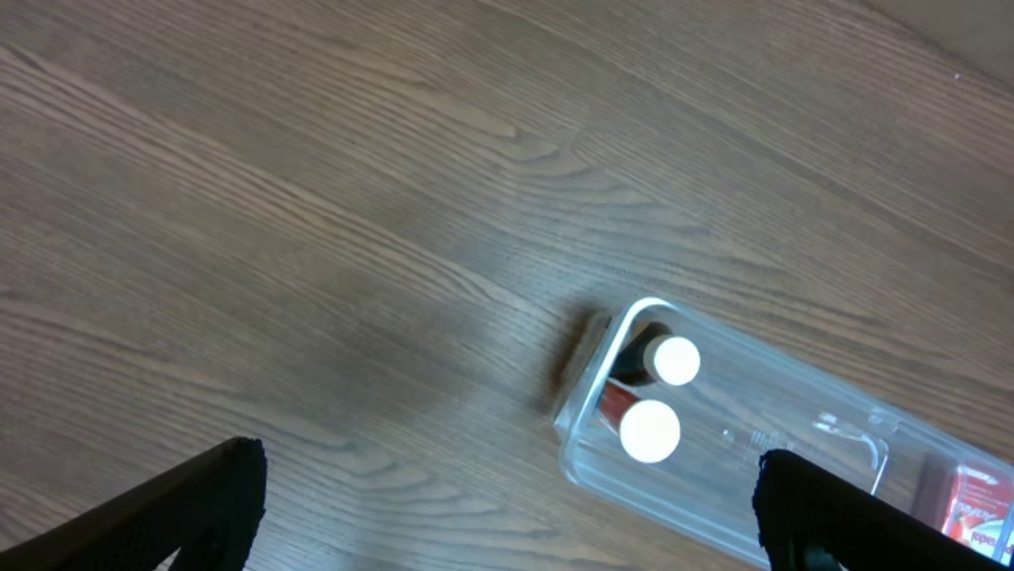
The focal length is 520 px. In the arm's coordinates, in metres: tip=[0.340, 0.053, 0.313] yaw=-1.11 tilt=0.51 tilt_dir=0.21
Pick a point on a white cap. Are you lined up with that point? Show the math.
White cap: at (650, 422)
Spot straight below the gripper: (453, 344)
Offset right in the picture ~ 0.104 m
Offset up in the picture ~ -0.034 m
Picture right, in the arm's axes = (cos(yaw), sin(yaw)) = (cos(-1.11), sin(-1.11)) = (0.445, -0.896)
Picture up, in the arm's axes = (-sin(yaw), cos(yaw)) = (0.896, 0.445)
Move = offset right * picture right + offset up * picture up = 0.104 * (0.445, -0.896) + (-0.034) * (0.896, 0.445) = (0.016, -0.108) m
Goal = tip + move = (0.340, 0.053) + (0.016, -0.108) = (0.356, -0.055) m
Distance to move = sqrt(0.016**2 + (-0.108)**2) = 0.109 m
Lined up (within 0.02 m)? 0.109 >= 0.02, so no
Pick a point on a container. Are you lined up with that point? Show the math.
Container: at (758, 403)
Spot straight below the gripper: (453, 344)
Offset right in the picture ~ 0.261 m
Offset up in the picture ~ -0.052 m
Picture right, in the arm's axes = (cos(yaw), sin(yaw)) = (cos(-1.11), sin(-1.11)) = (0.445, -0.896)
Picture up, in the arm's axes = (-sin(yaw), cos(yaw)) = (0.896, 0.445)
Move = offset right * picture right + offset up * picture up = 0.261 * (0.445, -0.896) + (-0.052) * (0.896, 0.445) = (0.070, -0.257) m
Goal = tip + move = (0.340, 0.053) + (0.070, -0.257) = (0.410, -0.204) m
Distance to move = sqrt(0.070**2 + (-0.257)**2) = 0.266 m
Lined up (within 0.02 m)? 0.266 >= 0.02, so no
